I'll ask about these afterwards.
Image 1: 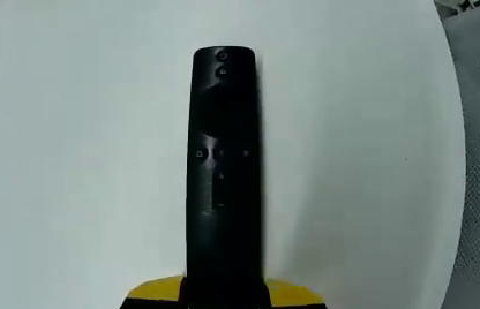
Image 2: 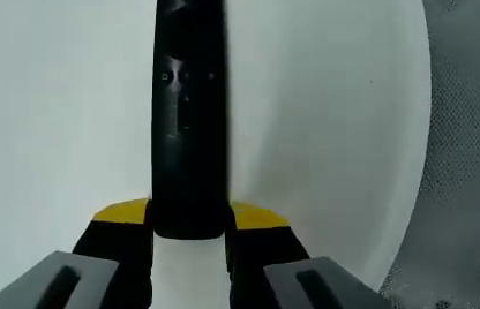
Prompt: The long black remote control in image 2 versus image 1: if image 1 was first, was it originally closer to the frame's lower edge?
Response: yes

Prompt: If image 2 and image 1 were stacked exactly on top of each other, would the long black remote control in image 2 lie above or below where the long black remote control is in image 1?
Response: above

